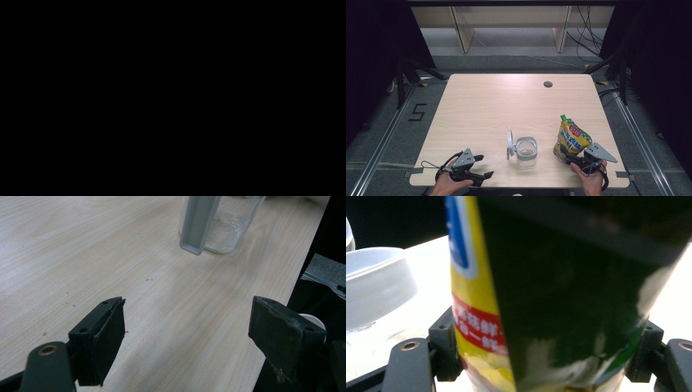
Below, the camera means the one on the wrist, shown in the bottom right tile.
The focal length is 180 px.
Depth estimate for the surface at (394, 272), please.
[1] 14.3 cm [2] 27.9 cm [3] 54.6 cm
1
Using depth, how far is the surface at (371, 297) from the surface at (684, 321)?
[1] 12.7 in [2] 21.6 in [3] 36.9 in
1
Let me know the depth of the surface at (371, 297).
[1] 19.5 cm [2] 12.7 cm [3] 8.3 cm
2
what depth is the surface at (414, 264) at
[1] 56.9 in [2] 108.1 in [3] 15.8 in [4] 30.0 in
3
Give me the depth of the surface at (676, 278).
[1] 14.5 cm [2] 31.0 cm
2
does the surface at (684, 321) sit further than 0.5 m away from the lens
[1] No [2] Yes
1
